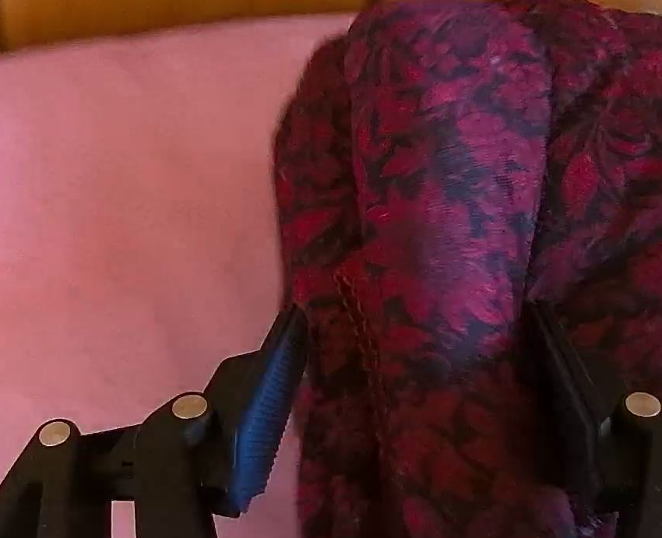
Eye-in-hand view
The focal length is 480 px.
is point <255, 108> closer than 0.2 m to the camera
Nope.
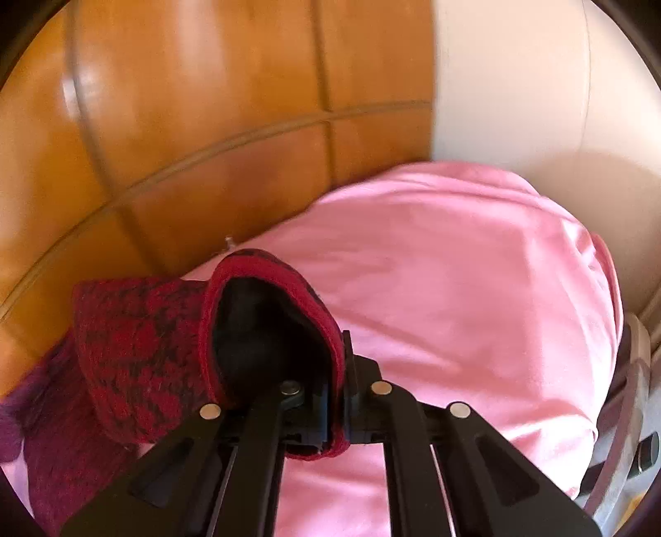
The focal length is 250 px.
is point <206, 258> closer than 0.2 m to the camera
Nope.
